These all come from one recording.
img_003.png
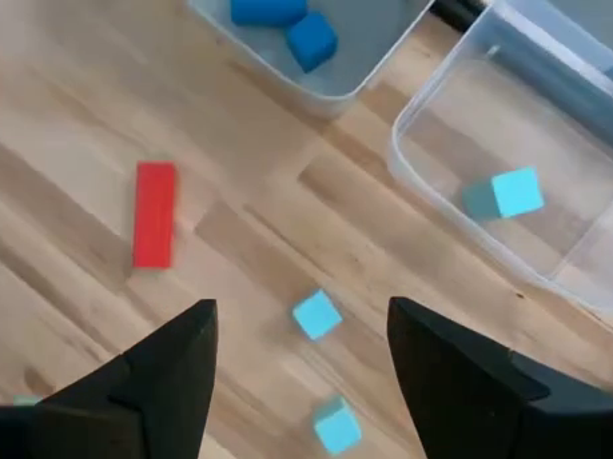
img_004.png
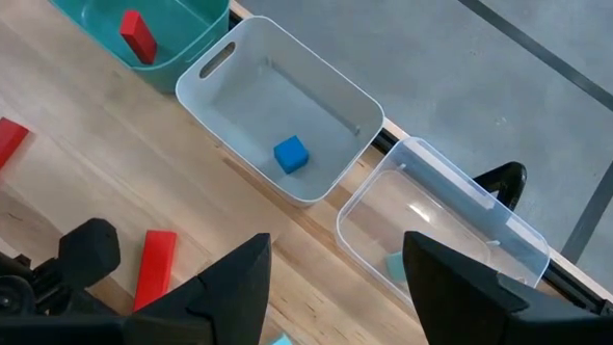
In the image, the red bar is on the left.
